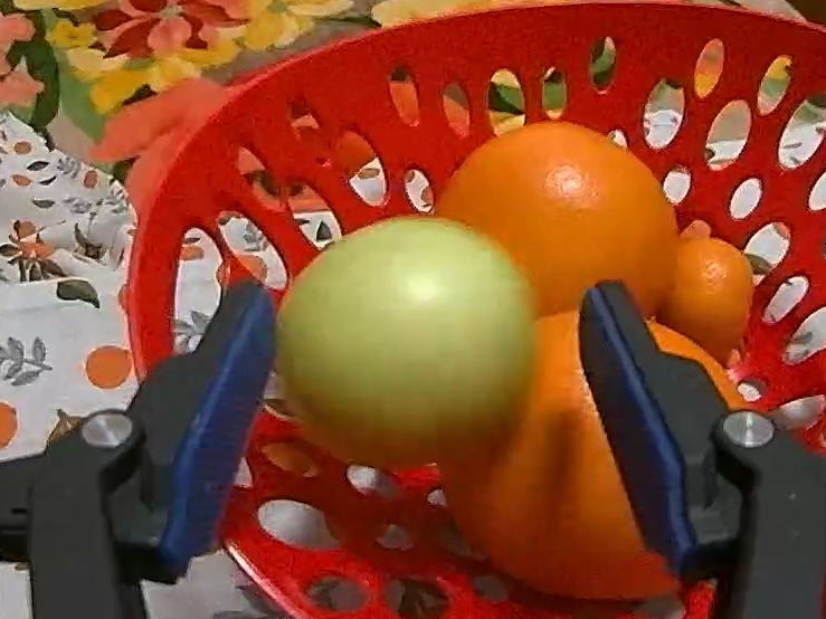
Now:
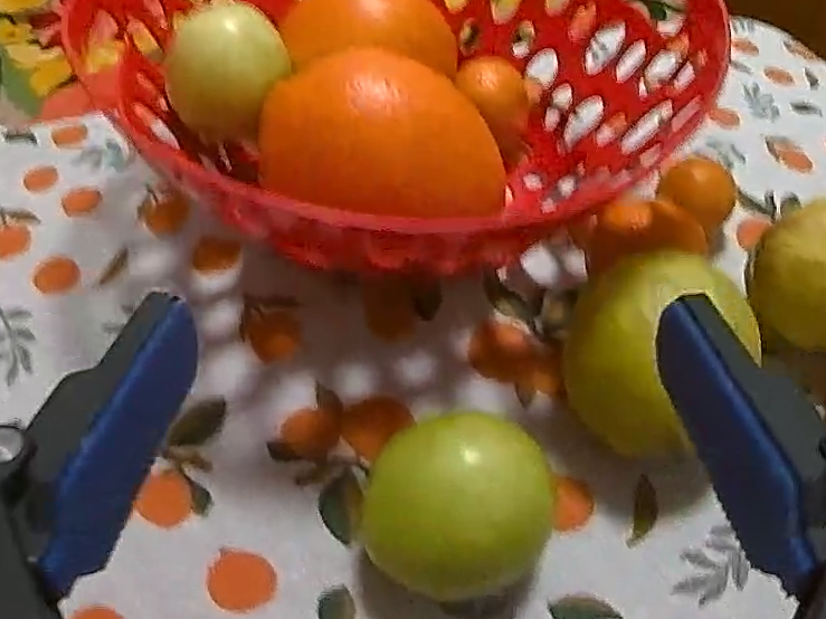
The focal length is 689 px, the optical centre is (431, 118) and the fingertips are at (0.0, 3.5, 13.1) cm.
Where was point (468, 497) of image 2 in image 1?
out of view
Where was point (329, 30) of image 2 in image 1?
[513, 214]
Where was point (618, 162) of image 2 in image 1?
out of view
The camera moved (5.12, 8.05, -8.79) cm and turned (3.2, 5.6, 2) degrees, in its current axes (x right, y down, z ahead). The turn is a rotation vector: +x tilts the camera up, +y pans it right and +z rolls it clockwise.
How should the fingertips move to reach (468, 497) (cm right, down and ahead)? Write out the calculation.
Match in image 1: out of view, so can't triangulate
Depth by eye ≈ 14.7 cm
Right of the camera ≈ 0.9 cm
Down from the camera ≈ 9.1 cm
Offset = (right, down, depth) - fingertips = (0.9, 9.1, 14.7) - (0.0, 3.5, 13.1) = (0.9, 5.6, 1.6) cm
Would the fingertips close on that exact spot? no
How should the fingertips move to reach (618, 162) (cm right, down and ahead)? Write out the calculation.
Match in image 1: out of view, so can't triangulate
Depth by eye ≈ 25.5 cm
Right of the camera ≈ 7.1 cm
Down from the camera ≈ 1.7 cm
Offset = (right, down, depth) - fingertips = (7.1, 1.7, 25.5) - (0.0, 3.5, 13.1) = (7.1, -1.8, 12.4) cm
Would the fingertips close on that exact spot? no
